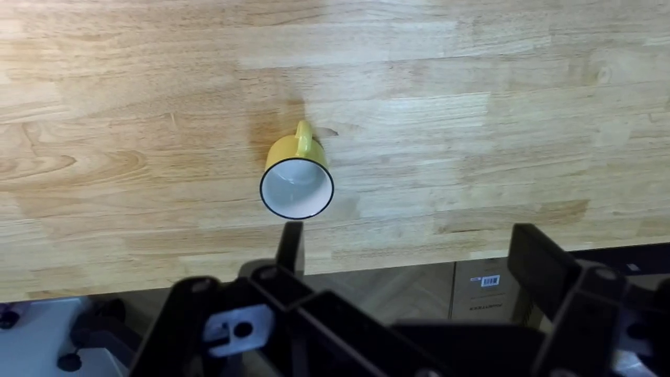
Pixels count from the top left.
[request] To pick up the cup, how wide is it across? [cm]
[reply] 9.7 centimeters
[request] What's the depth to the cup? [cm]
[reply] 57.0 centimeters
